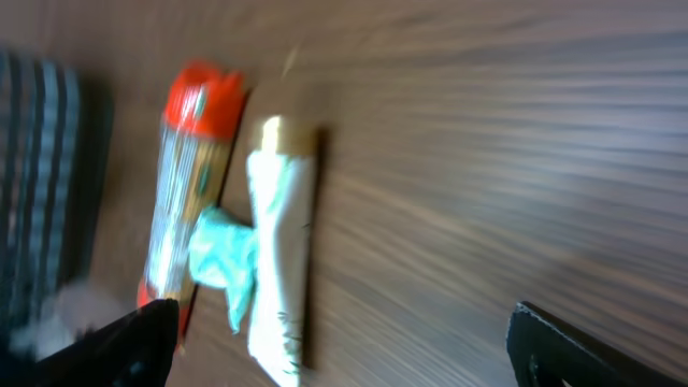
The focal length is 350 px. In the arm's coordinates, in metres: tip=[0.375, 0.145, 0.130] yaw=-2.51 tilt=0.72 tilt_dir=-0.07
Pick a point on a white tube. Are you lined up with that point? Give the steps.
White tube: at (281, 166)
Spot straight below the gripper: (473, 250)
Offset right in the image ~ -0.124 m
Offset up in the image ~ 0.055 m
Image right, in the arm's axes = (cos(yaw), sin(yaw)) = (cos(-2.51), sin(-2.51)) = (-0.807, -0.590)
Image up, in the arm's axes = (-sin(yaw), cos(yaw)) = (0.590, -0.807)
Move = offset right * image right + offset up * image up = -0.124 * (-0.807, -0.590) + 0.055 * (0.590, -0.807) = (0.133, 0.029) m
Target = tip + move = (0.375, 0.145) + (0.133, 0.029) = (0.508, 0.174) m
Distance to move = sqrt(0.133**2 + 0.029**2) = 0.136 m
Lined up (within 0.02 m)? 0.136 >= 0.02, so no
